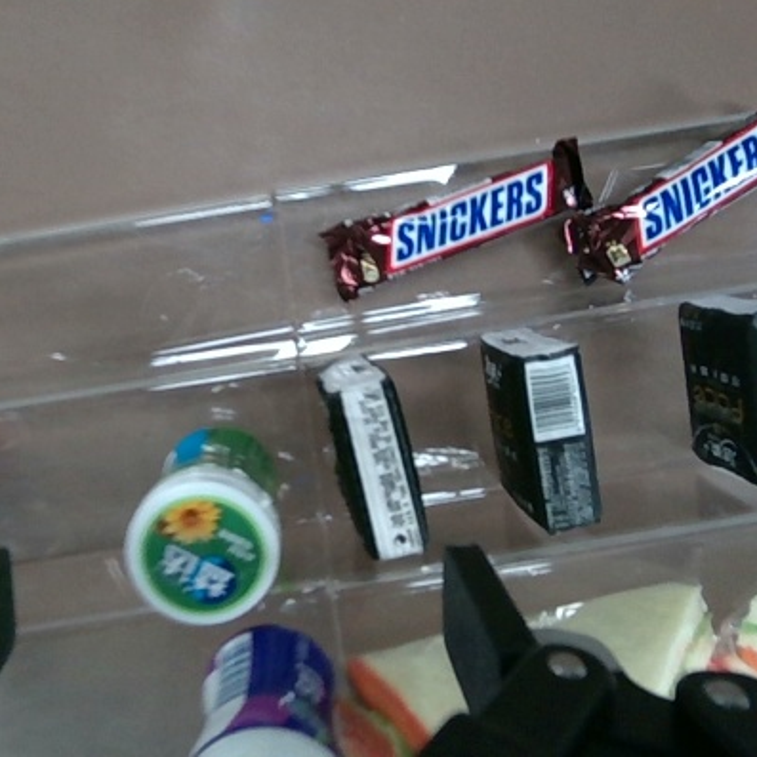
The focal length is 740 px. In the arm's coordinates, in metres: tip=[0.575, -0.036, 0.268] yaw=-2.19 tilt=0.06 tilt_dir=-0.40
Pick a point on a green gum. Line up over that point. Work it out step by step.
Green gum: at (206, 540)
Where the gripper would land: (273, 361)
Gap right in the picture ≈ -0.020 m
Gap up in the picture ≈ -0.040 m
Picture right, in the arm's axes = (cos(yaw), sin(yaw)) = (cos(-2.19), sin(-2.19)) = (-0.580, -0.814)
Picture up, in the arm's axes = (-sin(yaw), cos(yaw)) = (0.814, -0.580)
Move = gap right × picture right + gap up × picture up = -0.020 × (-0.580, -0.814) + (-0.040) × (0.814, -0.580) = (-0.021, 0.039) m
Target = tip + move = (0.575, -0.036) + (-0.021, 0.039) = (0.554, 0.003) m
Length of the move = √((-0.021)² + 0.039²) = 0.044 m
Lined up before the move (within 0.02 m)? 0.044 ≥ 0.02, so no
